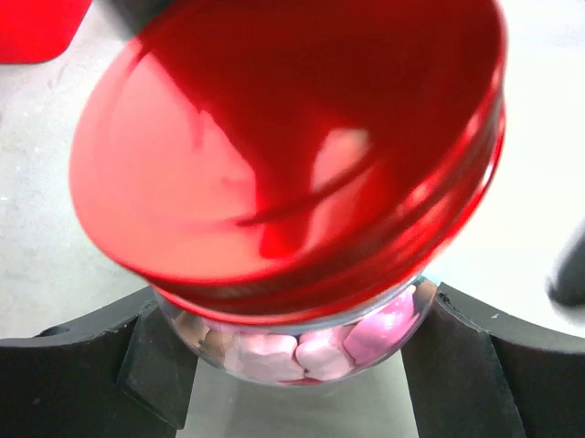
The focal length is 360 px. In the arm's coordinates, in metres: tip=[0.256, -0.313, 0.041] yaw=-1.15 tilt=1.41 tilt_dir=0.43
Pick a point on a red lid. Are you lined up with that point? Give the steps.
Red lid: pixel (279, 157)
Going straight down, the gripper lands at: (299, 265)
Offset right in the picture ≈ 0.004 m
Offset up in the picture ≈ -0.026 m, after correcting for the viewing angle (in raw pixels, the point is above the landing spot)
Picture right, in the arm's axes = (cos(yaw), sin(yaw)) = (cos(-1.15), sin(-1.15)) = (0.408, -0.913)
Picture up, in the arm's axes = (-sin(yaw), cos(yaw)) = (0.913, 0.408)
Move = offset right × picture right + offset up × picture up = 0.004 × (0.408, -0.913) + (-0.026) × (0.913, 0.408) = (-0.022, -0.014) m
Target = tip + move = (0.256, -0.313) + (-0.022, -0.014) = (0.234, -0.327) m
Length of the move = √((-0.022)² + (-0.014)²) = 0.026 m
Lined up (within 0.02 m)? 0.026 ≥ 0.02, so no
